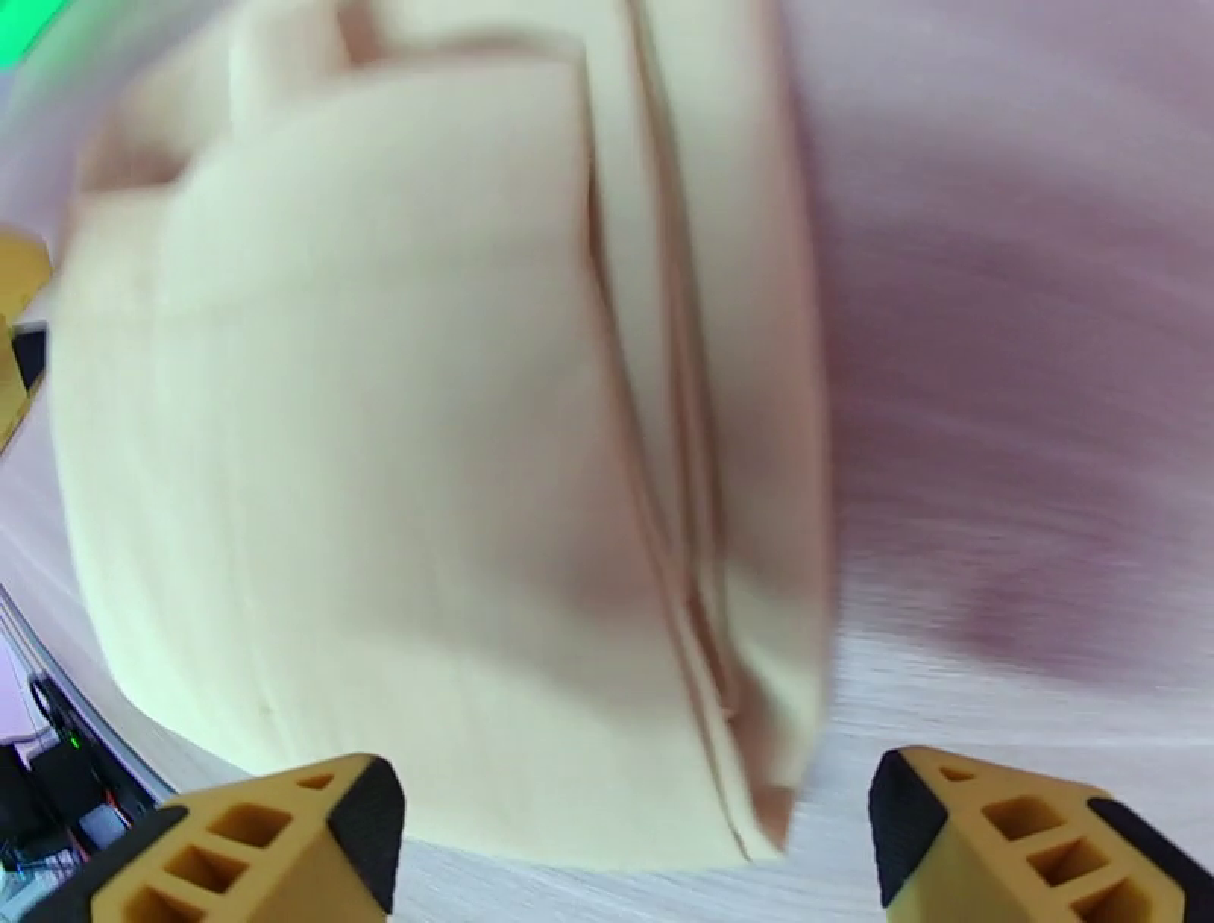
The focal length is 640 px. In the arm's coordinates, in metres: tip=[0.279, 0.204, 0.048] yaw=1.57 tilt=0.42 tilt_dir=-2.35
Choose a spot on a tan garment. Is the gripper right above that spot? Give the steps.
Tan garment: pixel (436, 363)
Where the gripper would land: (696, 686)
Gap right in the image: about -0.055 m
Gap up in the image: about 0.064 m
Image right, in the arm's axes = (cos(yaw), sin(yaw)) = (cos(1.57), sin(1.57)) = (0.001, 1.000)
Image up, in the arm's axes = (-sin(yaw), cos(yaw)) = (-1.000, 0.001)
Move = gap right * image right + gap up * image up = -0.055 * (0.001, 1.000) + 0.064 * (-1.000, 0.001) = (-0.064, -0.055) m
Target = tip + move = (0.279, 0.204) + (-0.064, -0.055) = (0.215, 0.149) m
Length of the move = sqrt((-0.064)^2 + (-0.055)^2) = 0.084 m
Lined up (within 0.02 m)? 0.084 >= 0.02, so no
